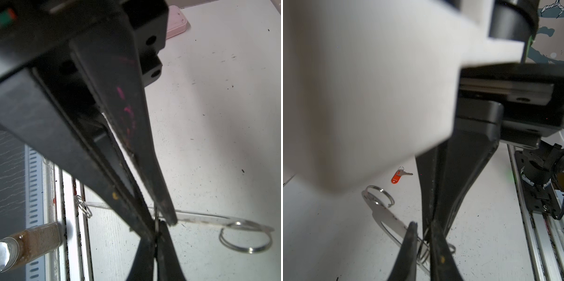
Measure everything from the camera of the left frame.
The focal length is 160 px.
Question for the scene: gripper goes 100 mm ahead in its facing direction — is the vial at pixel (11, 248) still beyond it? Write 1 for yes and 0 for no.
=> 0
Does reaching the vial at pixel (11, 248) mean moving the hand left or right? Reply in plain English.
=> Horizontally, the vial at pixel (11, 248) is offset from the gripper to the left.
